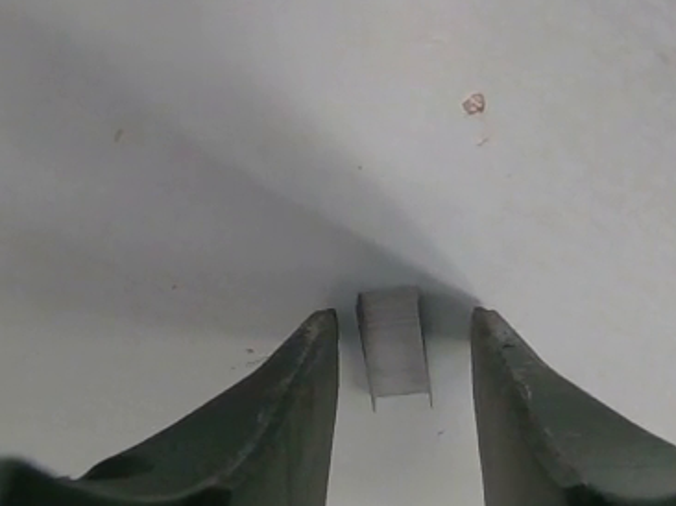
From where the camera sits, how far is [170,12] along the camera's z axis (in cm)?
13.6

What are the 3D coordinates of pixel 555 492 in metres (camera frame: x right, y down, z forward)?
(0.021, 0.024, 0.070)

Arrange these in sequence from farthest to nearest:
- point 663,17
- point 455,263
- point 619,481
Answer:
point 455,263 → point 663,17 → point 619,481

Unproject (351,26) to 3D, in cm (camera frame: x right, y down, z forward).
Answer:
(0.3, -4.2, 13.3)

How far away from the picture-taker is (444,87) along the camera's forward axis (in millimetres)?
135

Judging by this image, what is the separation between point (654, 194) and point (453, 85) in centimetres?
4.6

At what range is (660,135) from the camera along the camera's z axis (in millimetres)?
134

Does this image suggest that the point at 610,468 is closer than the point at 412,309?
Yes

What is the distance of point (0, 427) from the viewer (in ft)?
0.577

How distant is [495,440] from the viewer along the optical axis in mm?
114

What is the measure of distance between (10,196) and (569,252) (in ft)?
0.377

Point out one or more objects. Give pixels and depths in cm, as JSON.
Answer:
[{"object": "staples", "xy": [396, 344], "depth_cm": 15.6}]

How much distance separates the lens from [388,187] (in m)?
0.144

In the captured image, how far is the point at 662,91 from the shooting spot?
13.1 cm

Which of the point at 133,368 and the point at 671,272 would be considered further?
the point at 133,368

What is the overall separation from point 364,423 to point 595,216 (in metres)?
0.069

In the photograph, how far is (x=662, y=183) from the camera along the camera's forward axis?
137mm

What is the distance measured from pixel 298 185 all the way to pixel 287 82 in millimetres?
20
